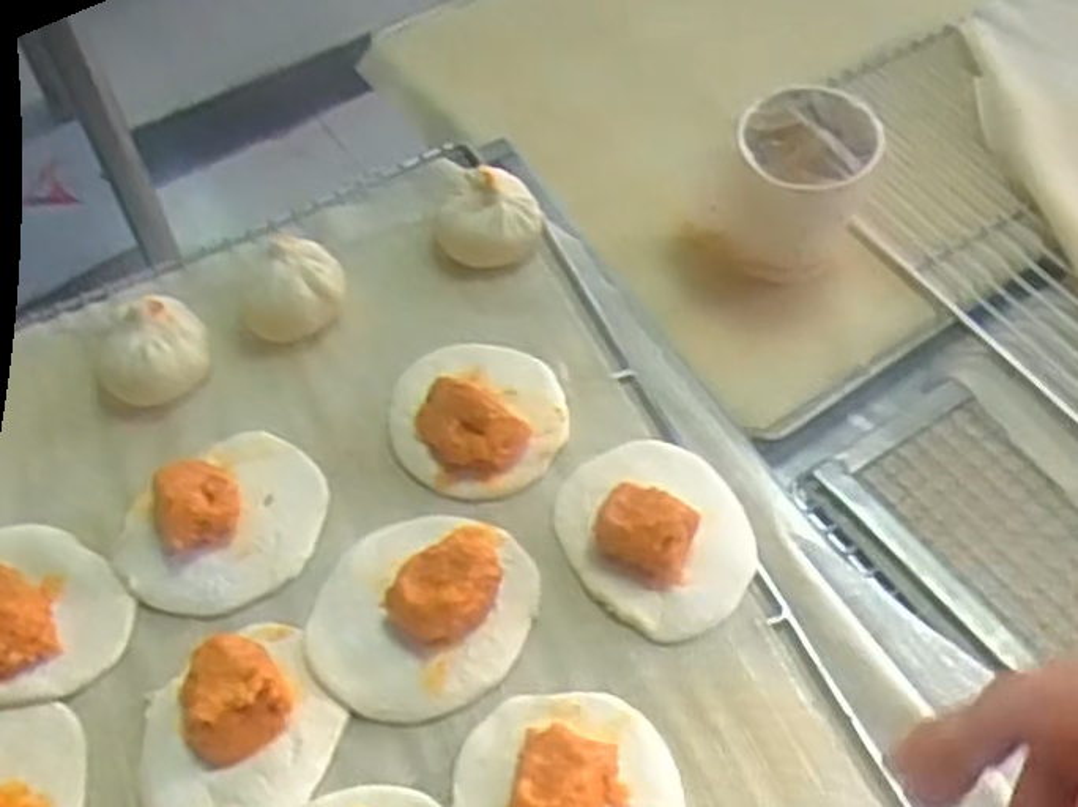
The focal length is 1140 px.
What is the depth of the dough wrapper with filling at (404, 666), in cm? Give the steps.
Opposite edges: (308, 617), (535, 616)
Real size: about 9.6 cm
Apparent size = sqrt((535 - 308)^2 + (617 - 616)^2) = 227 px
Depth = focal length * real size / apparent size = 1140 * 9.6 / 227 = 48.2 cm
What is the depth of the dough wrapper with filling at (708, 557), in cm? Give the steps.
Opposite edges: (595, 456), (720, 623)
Real size: about 9.1 cm
Apparent size = sqrt((720 - 595)^2 + (623 - 456)^2) = 209 px
Depth = focal length * real size / apparent size = 1140 * 9.1 / 209 = 49.6 cm
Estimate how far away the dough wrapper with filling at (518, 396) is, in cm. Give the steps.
Opposite edges: (387, 421), (570, 421)
Real size: about 8.7 cm
Apparent size = 570 - 387 = 183 px
Depth = focal length * real size / apparent size = 1140 * 8.7 / 183 = 54.2 cm
